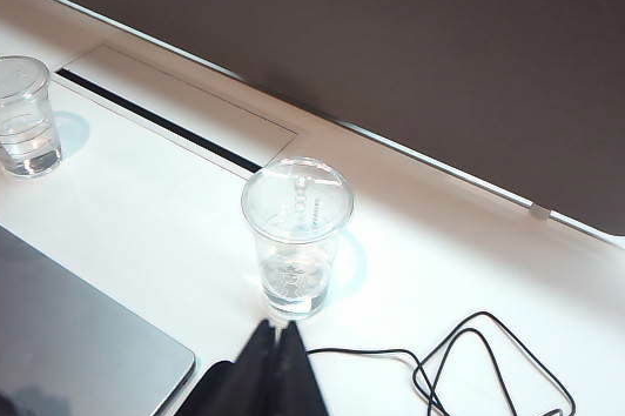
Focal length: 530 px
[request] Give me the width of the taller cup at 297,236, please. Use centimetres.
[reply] 7.9cm
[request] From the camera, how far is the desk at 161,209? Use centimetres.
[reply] 62.6cm
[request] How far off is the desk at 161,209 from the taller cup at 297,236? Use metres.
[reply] 0.262m
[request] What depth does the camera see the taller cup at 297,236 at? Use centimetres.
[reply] 42.8cm
